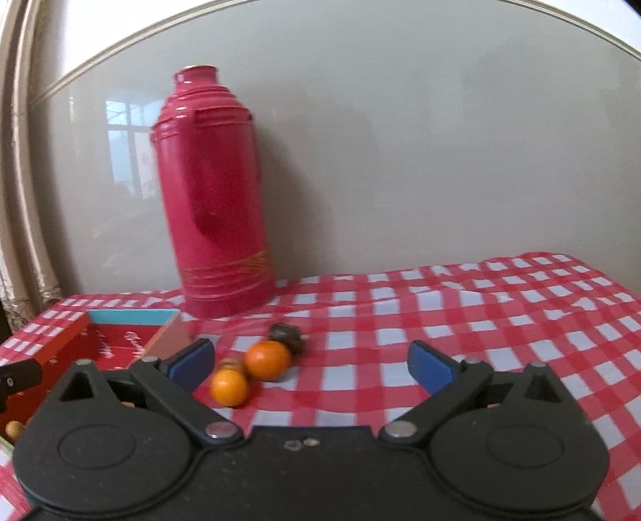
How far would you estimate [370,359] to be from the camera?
0.969 feet

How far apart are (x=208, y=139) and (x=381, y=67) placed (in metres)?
0.32

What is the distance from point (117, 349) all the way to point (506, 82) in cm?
77.5

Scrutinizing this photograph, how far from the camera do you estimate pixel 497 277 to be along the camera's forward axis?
429mm

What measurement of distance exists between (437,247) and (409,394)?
34.1 cm

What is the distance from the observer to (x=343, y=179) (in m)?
0.50

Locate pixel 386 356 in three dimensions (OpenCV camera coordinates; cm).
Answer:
(6.8, 9.7, 29.6)

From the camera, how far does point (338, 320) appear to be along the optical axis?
37.2 cm

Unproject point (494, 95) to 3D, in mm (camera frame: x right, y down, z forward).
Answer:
(316, -301, 427)

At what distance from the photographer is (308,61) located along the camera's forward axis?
43.9 cm

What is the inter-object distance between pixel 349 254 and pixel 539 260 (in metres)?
0.37

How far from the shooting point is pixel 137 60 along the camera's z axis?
0.44m

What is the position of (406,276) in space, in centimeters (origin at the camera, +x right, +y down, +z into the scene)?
(14.0, 2.6, 48.4)

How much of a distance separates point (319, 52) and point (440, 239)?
389mm

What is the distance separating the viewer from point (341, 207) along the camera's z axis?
51.3cm

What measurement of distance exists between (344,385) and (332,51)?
49.8 centimetres

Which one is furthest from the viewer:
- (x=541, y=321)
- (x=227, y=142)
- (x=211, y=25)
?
(x=211, y=25)

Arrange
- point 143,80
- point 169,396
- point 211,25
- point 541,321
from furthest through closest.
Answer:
1. point 143,80
2. point 211,25
3. point 541,321
4. point 169,396

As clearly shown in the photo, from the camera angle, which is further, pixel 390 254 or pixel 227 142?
pixel 390 254

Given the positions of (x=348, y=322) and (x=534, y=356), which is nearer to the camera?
(x=534, y=356)

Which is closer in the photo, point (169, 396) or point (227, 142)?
point (169, 396)

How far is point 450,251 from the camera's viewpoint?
1.708 ft

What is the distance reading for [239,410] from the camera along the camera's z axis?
0.789 ft
